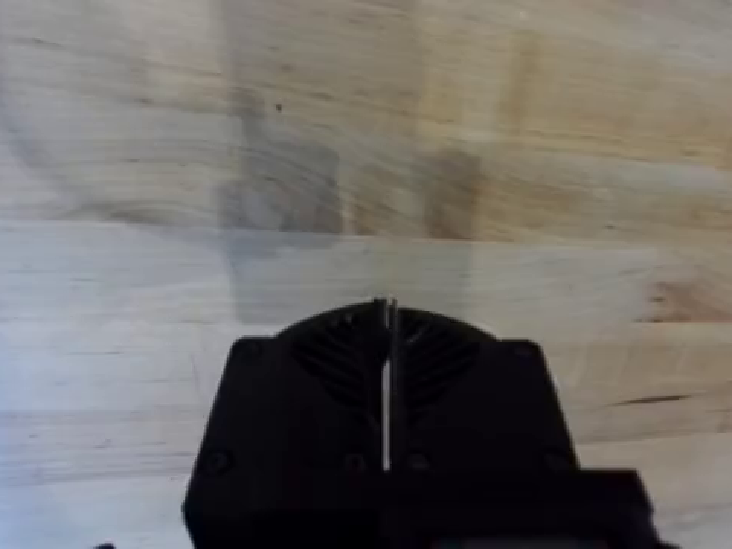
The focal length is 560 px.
Question: Of the two, the spot at pixel (650, 468) and the spot at pixel (3, 321), which is closest to the camera?
Answer: spot at pixel (3, 321)

Question: Of the two, the spot at pixel (542, 159) and the spot at pixel (273, 101), which is closest to the camera?
Answer: spot at pixel (273, 101)

Question: What depth does the camera see the spot at pixel (202, 260) at? I need it in metres.
Answer: 0.231

Question: Checking: how far is the spot at pixel (479, 101) from my camera right now? I need it in metres.
Answer: 0.225

Question: how far apart the spot at pixel (650, 468) and the spot at pixel (3, 321)
I need it in metres.
Answer: 0.394

